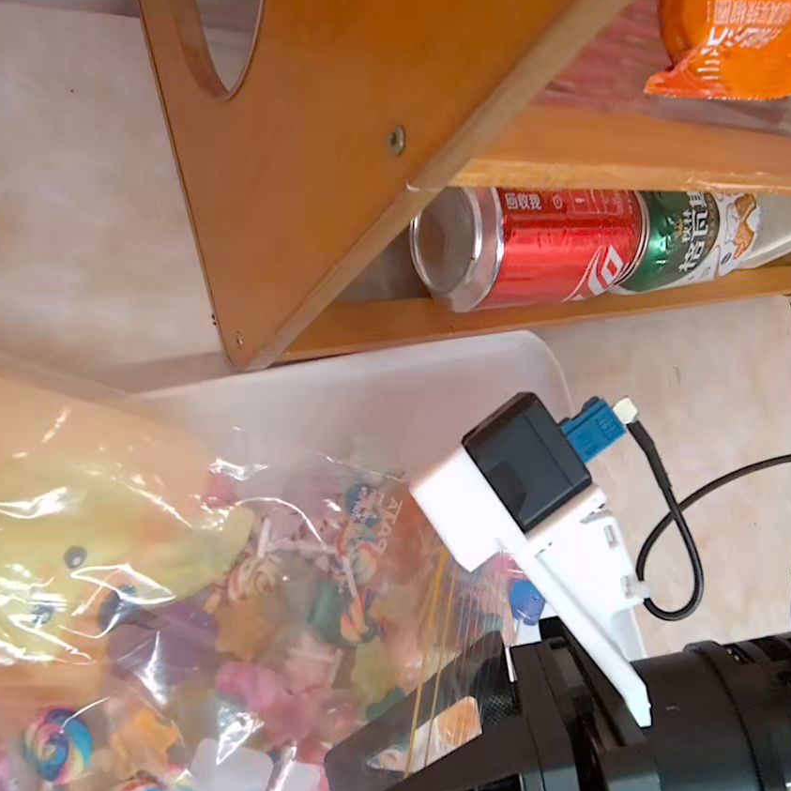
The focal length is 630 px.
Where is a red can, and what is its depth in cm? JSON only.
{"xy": [503, 244], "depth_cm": 27.0}
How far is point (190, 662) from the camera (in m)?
0.239
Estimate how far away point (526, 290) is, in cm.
29.7
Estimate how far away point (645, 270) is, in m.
0.346
